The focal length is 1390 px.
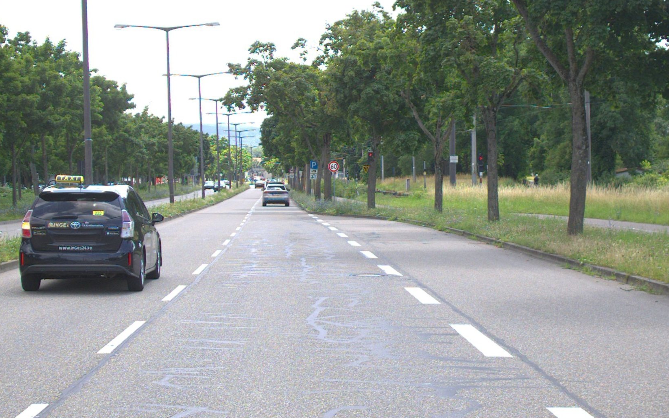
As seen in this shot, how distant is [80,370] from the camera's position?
38.1ft

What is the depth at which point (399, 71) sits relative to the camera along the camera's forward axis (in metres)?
58.0

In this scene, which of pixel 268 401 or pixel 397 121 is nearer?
pixel 268 401

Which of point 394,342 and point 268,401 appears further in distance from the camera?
point 394,342

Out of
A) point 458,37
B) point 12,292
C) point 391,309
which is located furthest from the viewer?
point 458,37

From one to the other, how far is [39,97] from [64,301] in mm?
50792

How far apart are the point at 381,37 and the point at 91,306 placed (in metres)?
49.7

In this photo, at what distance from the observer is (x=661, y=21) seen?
32.2 metres

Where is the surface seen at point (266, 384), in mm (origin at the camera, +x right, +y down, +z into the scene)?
(-531, 1364, 10878)

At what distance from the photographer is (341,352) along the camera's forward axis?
12922 mm

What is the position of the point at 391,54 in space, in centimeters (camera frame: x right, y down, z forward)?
(234, -636, 5749)

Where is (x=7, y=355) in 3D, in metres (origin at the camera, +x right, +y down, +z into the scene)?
(-2.98, 1.33, 12.60)

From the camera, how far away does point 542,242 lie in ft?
108

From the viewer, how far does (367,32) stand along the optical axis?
68308 millimetres

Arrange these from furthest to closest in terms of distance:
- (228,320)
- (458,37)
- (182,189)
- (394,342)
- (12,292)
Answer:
(182,189) > (458,37) > (12,292) > (228,320) > (394,342)

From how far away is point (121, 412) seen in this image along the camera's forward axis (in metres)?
9.41

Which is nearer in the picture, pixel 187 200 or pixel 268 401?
pixel 268 401

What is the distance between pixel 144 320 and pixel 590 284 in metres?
9.22

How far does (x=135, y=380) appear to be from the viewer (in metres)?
11.1

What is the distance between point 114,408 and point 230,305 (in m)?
8.42

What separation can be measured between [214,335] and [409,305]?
4.56 m

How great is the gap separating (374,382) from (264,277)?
1248 centimetres

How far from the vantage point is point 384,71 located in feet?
221
